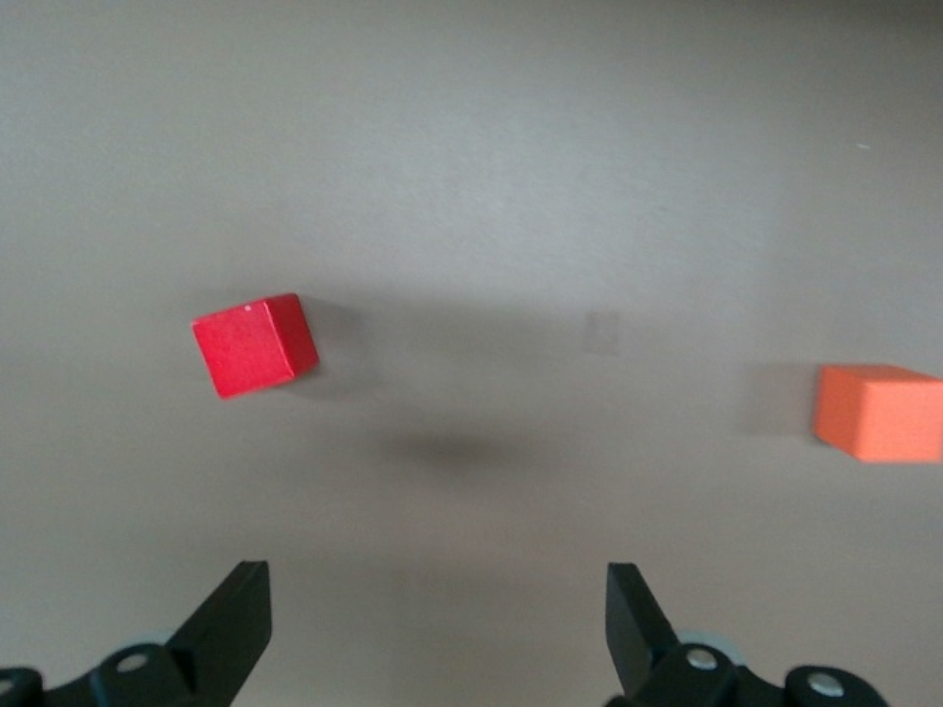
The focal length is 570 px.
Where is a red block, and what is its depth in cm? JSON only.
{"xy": [257, 345], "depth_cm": 33.2}
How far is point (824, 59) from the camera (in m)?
0.343
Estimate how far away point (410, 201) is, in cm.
36.3
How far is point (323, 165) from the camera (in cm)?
35.9
